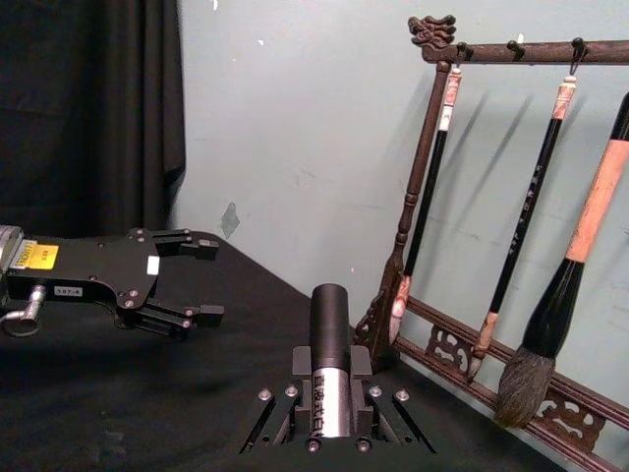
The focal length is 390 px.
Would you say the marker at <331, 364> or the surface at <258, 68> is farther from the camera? The surface at <258, 68>.
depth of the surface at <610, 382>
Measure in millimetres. Roughly 312 millimetres.
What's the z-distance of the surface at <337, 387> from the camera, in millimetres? 144 millimetres.
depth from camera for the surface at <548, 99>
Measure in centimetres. About 33.1 centimetres.
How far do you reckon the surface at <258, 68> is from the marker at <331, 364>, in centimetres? It comes to 61.7 centimetres.
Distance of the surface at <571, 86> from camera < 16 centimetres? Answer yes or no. No.
